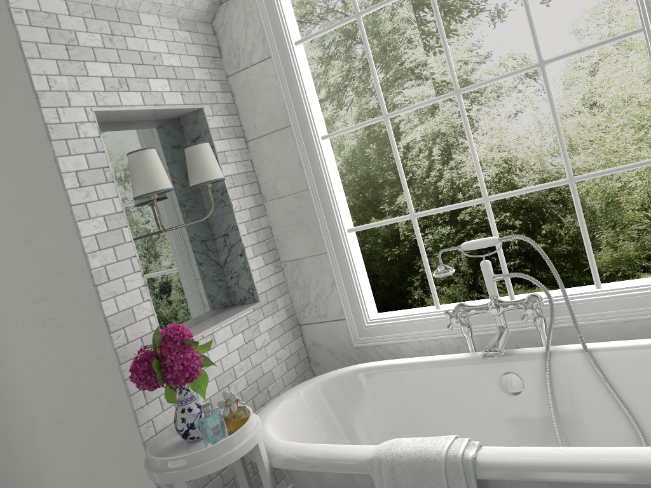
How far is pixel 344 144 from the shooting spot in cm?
868

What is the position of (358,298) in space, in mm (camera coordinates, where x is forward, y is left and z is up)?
(3071, -178, -425)

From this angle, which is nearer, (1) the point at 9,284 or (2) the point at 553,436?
(2) the point at 553,436

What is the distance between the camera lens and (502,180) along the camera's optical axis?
24.9 ft

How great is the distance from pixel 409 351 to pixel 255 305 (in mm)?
851

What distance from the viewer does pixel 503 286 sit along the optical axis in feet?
25.8

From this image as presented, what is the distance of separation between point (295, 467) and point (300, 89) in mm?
1864

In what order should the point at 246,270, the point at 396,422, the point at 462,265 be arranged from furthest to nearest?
the point at 462,265, the point at 246,270, the point at 396,422

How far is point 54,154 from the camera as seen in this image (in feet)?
7.31

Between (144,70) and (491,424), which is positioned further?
(144,70)

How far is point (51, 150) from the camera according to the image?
2234mm

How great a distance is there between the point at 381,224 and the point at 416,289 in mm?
5781

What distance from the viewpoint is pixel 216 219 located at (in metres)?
3.11

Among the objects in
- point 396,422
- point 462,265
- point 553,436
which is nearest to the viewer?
point 553,436

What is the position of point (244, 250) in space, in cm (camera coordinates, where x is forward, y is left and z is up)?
(305, 44, -16)

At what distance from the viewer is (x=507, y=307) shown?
2.50 metres

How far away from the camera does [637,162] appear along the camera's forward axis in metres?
2.32

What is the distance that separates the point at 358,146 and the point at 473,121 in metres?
1.78

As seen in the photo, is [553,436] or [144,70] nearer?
[553,436]

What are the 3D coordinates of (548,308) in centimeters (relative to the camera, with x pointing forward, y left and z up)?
(258, -102, -40)

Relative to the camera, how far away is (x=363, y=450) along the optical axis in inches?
76.4

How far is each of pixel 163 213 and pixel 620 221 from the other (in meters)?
6.08

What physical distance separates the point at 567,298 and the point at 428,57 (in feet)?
19.8
